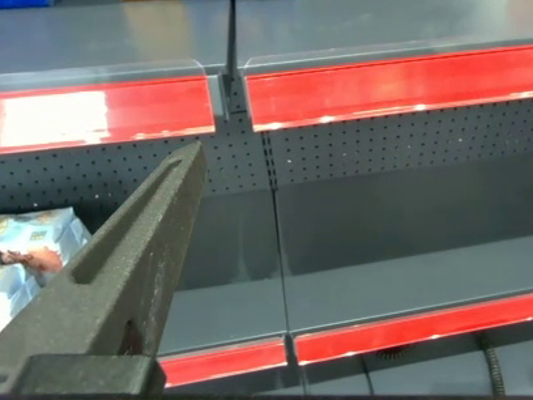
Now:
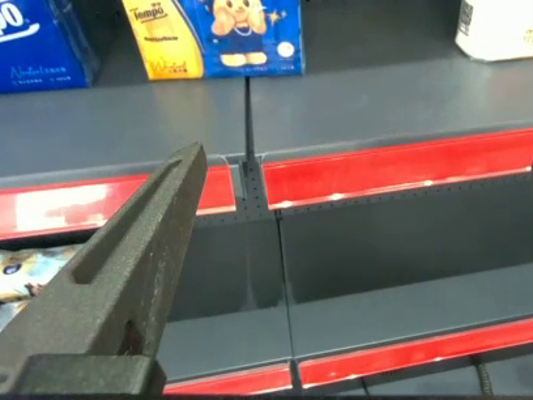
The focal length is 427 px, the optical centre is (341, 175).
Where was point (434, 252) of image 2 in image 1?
[441, 223]
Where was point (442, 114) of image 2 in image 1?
[456, 28]
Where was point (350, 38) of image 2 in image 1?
out of view
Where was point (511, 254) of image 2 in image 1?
[524, 224]
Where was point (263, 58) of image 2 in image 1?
out of view
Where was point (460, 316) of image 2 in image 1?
[470, 288]
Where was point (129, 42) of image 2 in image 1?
out of view
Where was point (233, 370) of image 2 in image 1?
[221, 344]
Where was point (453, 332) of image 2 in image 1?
[463, 304]
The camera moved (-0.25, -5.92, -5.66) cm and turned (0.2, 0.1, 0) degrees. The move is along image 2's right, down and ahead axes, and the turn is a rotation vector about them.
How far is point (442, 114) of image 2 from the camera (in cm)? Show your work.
Same point in image 1: (456, 28)
Lens distortion: small
With the camera's turn undone = (456, 28) rotated by (-0.2, -0.1, 0) degrees = (455, 30)
Parallax in y = 30 - 114 = -84 px
Pixels from centre = 30 - 175 = -145 px
Depth = (focal length * move down - pixels from centre * move ahead) / parallax = (427 * (-5.92) - (-145) * (-5.66)) / (-84) = (-2527.84 - 820.7) / (-84) = -3348.54 / (-84) = 39.9 cm
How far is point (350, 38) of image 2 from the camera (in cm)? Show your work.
Same point in image 1: out of view, so can't triangulate
Depth by eye ~ 51.3 cm
